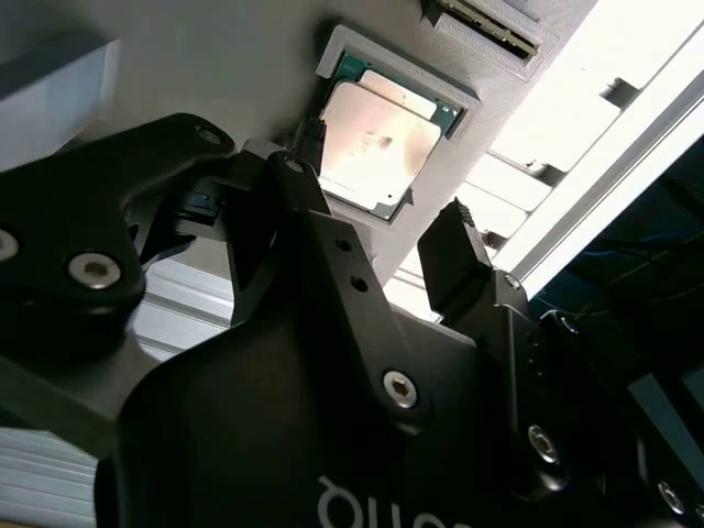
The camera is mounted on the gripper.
**Question:** Depth of the spot at pixel (x=428, y=79) from the viewer (centimeters)? Return JSON.
**Answer:** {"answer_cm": 14.8}

**Question:** 3.7 centimetres: is the spot at pixel (x=411, y=362) farther than that from the camera? Return JSON.
**Answer:** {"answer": true}

**Question:** For my depth test, please say which of the spot at pixel (x=538, y=92) and the spot at pixel (x=153, y=295) is the farther object. Return JSON.
**Answer:** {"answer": "spot at pixel (x=153, y=295)"}

**Question:** Could you check if the spot at pixel (x=578, y=267) is closer to the camera than 86 centimetres? Return JSON.
**Answer:** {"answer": false}

**Question:** For the spot at pixel (x=398, y=265) and the spot at pixel (x=502, y=43), whose distance to the camera is larger? Return JSON.
**Answer:** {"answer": "spot at pixel (x=398, y=265)"}

**Question:** What distance is there between the spot at pixel (x=502, y=43) and the spot at pixel (x=398, y=265) (centimeters)? Return JSON.
**Answer:** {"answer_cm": 11.2}

**Question:** Using depth, how far is the spot at pixel (x=538, y=92) from the spot at pixel (x=578, y=267) (centimeters)? Return JSON.
**Answer:** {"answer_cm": 123.1}

**Question:** I'm wondering how far the spot at pixel (x=153, y=295) is from the spot at pixel (x=428, y=79). (in centimeters) Return JSON.
**Answer:** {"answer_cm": 18.4}

